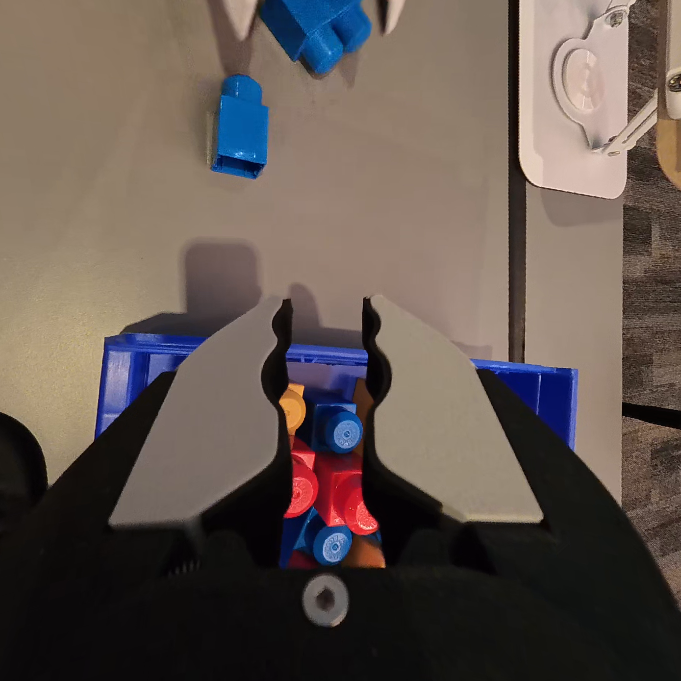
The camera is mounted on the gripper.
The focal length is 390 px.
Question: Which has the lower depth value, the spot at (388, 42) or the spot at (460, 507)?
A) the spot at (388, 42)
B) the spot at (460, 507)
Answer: B

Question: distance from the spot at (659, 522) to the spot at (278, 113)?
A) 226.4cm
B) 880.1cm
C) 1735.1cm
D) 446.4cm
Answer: A

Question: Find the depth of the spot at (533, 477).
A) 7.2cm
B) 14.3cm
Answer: A

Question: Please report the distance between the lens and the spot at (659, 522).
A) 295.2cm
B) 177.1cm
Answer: B

